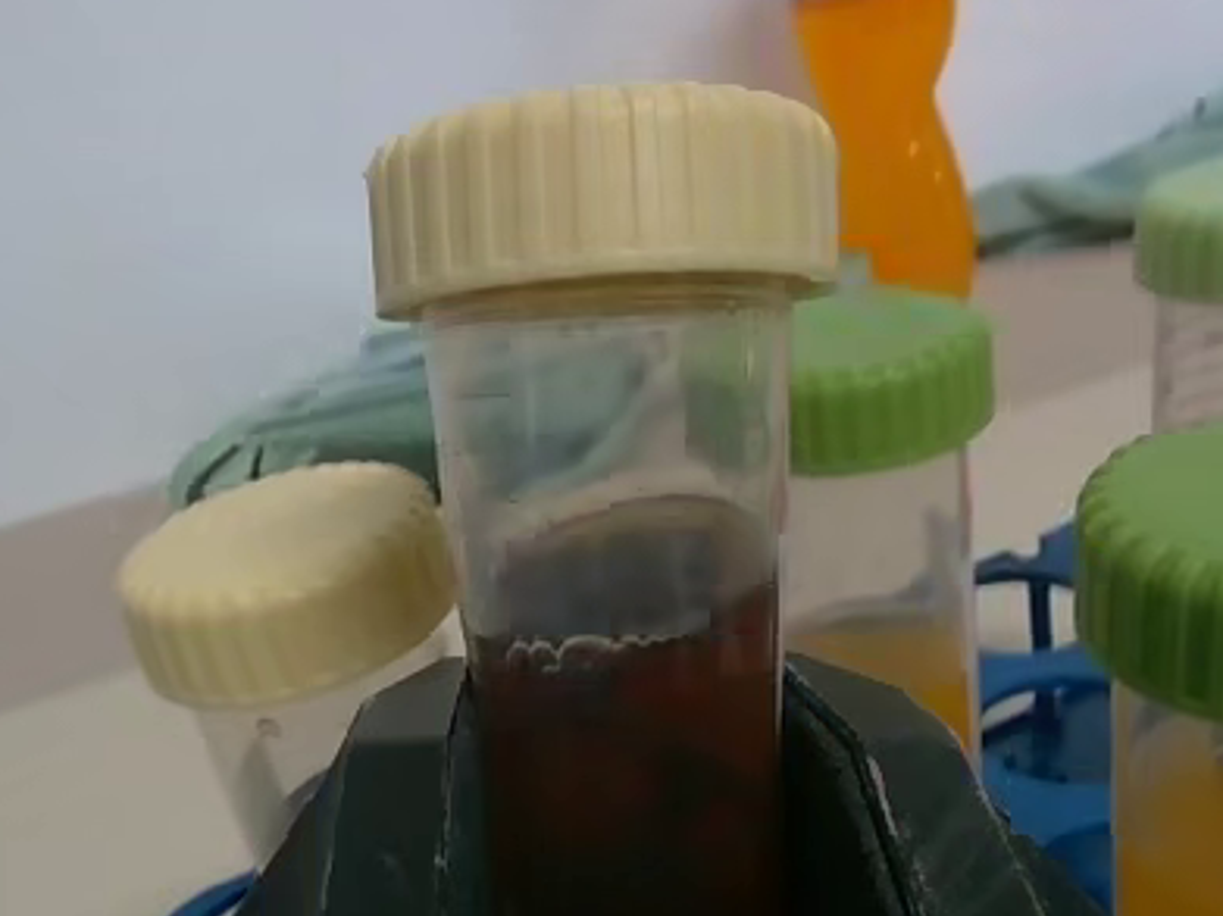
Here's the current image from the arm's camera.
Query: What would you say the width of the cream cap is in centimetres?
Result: 1.1 cm
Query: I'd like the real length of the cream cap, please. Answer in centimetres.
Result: 3.0 cm
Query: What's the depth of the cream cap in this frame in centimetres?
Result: 7.1 cm
